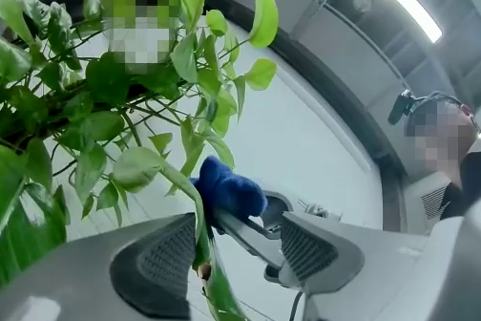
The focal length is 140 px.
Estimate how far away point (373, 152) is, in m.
1.820
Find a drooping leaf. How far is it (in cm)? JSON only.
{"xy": [258, 78], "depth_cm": 41.3}
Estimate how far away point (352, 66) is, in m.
1.286
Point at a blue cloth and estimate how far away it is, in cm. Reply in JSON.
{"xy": [224, 190], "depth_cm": 13.5}
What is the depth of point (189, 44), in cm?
15.1
